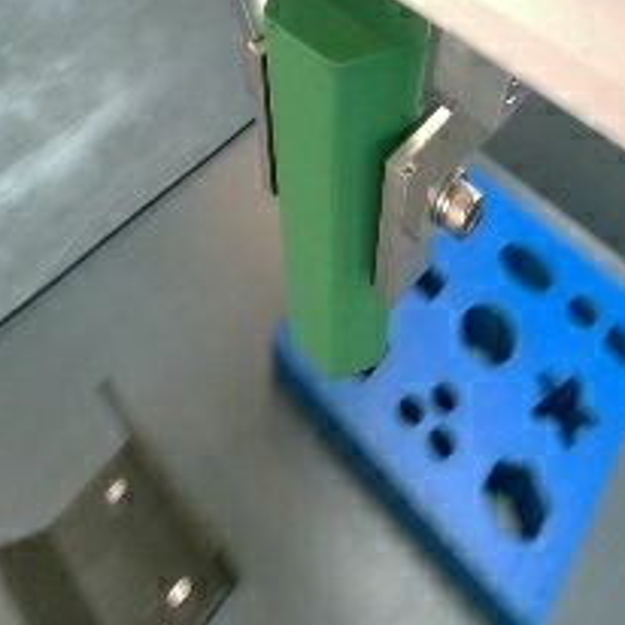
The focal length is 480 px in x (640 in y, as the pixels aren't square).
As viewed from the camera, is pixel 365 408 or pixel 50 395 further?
pixel 50 395

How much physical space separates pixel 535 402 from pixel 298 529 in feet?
0.616

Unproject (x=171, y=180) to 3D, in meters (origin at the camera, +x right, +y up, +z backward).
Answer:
(-0.147, 0.103, -0.494)

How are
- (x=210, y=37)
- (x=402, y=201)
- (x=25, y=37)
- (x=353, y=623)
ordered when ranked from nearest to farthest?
(x=402, y=201)
(x=353, y=623)
(x=25, y=37)
(x=210, y=37)

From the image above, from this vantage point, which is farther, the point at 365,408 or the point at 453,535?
the point at 365,408

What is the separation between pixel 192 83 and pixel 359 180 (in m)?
0.434

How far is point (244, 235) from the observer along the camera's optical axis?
47.1 centimetres

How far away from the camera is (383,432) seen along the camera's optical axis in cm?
33.2

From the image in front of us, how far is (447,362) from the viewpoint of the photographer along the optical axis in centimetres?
35.6

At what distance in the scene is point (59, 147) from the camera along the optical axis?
440 millimetres

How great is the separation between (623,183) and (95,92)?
1.662ft

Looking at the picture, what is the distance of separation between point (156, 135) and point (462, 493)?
0.385 metres

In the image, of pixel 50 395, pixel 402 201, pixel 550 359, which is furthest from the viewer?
pixel 50 395

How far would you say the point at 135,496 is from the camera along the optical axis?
1.162 ft

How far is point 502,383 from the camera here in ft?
1.144

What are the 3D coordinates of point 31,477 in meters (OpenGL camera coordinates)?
(-0.217, -0.096, -0.367)

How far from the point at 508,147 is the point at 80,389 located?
45.6cm

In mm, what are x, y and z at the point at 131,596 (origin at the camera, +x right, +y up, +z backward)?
(-124, -146, -325)

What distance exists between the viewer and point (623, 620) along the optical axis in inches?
12.89

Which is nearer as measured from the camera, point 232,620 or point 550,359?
point 232,620

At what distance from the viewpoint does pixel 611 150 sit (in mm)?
436

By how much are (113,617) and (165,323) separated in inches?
7.18

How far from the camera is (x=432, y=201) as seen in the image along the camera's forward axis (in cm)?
11.1
